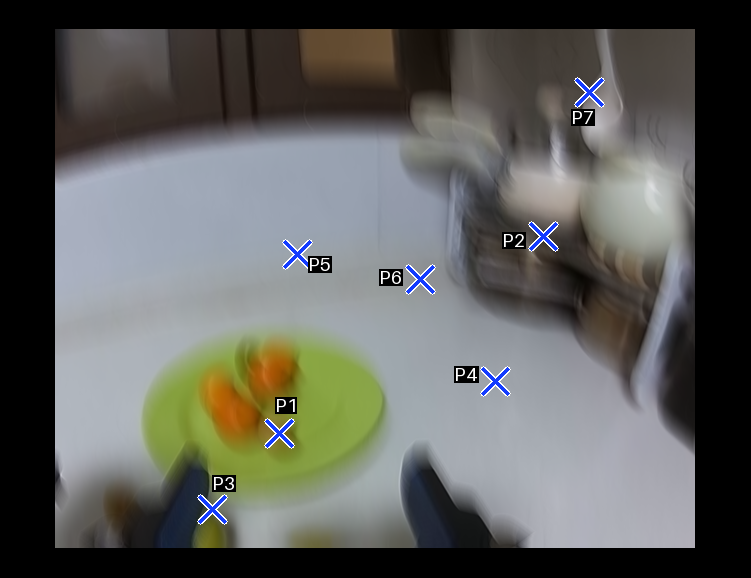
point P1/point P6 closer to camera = Point P1.
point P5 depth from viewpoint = 60 cm.
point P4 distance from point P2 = 21 cm.
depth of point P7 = 49 cm.
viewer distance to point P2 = 49 cm.
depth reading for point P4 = 41 cm.
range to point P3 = 24 cm.
